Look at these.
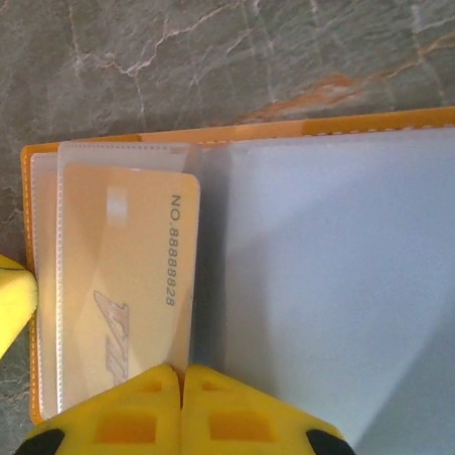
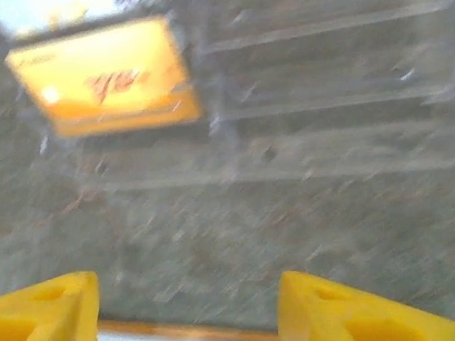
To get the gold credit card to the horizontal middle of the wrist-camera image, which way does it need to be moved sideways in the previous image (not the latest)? right
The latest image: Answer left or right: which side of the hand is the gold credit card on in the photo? left
